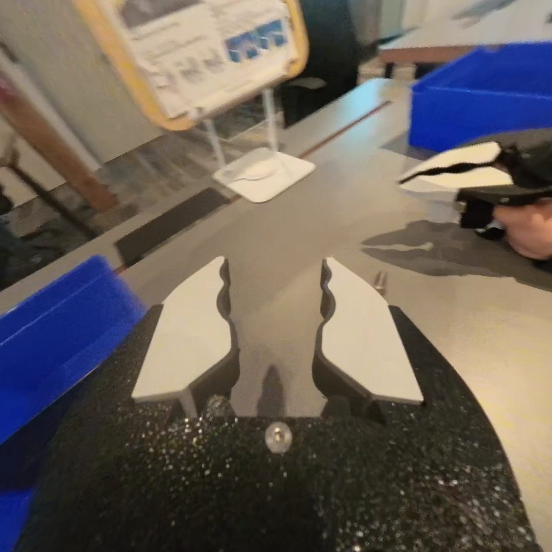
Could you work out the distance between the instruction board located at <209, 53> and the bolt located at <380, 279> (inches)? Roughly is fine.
approx 18 in
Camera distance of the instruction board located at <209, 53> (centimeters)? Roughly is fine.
Somewhere near 38 cm.
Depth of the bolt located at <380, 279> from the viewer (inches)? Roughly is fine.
It's roughly 12 in from the lens.
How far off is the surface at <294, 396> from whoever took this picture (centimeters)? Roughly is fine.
Around 24 cm.
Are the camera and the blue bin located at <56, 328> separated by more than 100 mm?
yes
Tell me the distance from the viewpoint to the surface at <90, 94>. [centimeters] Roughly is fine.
Close to 264 cm.
